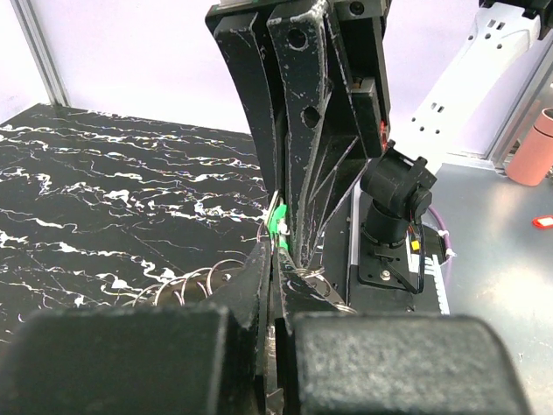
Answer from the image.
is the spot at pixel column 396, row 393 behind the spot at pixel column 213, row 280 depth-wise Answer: no
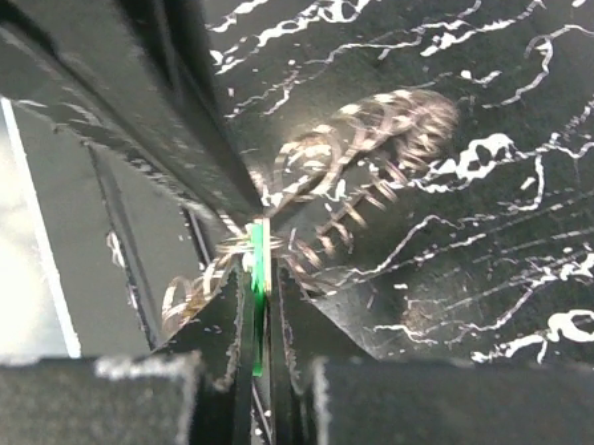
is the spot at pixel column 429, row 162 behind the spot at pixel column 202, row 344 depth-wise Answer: yes
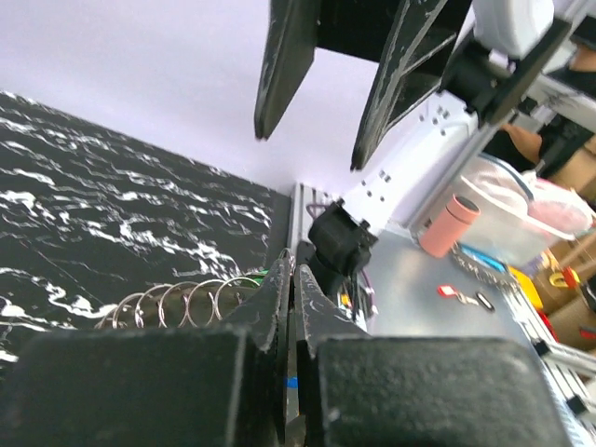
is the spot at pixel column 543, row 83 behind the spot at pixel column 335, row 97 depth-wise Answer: yes
